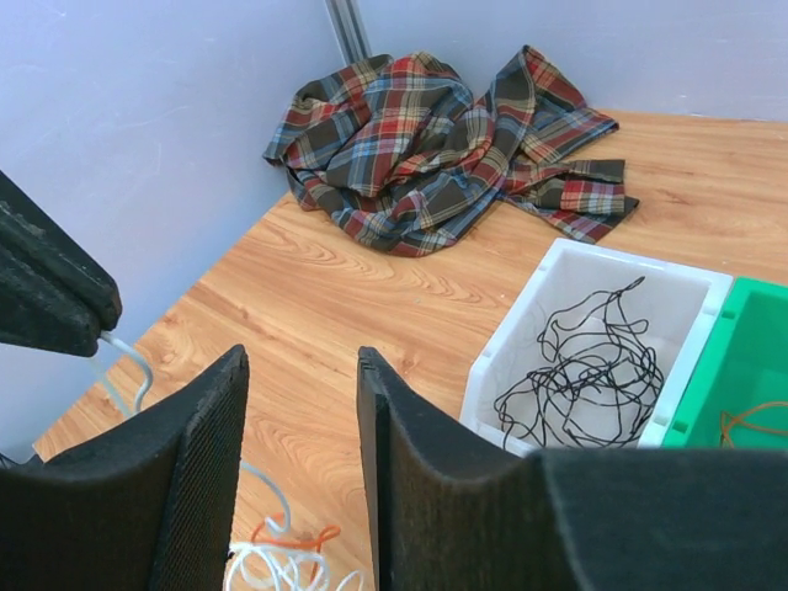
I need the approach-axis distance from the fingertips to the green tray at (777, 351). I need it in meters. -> 0.12 meters.
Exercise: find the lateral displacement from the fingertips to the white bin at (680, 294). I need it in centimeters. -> Right: 26 centimeters.
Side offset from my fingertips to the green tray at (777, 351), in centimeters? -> Right: 31 centimeters.
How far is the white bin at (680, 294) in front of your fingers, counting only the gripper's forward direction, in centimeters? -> 16 centimeters.
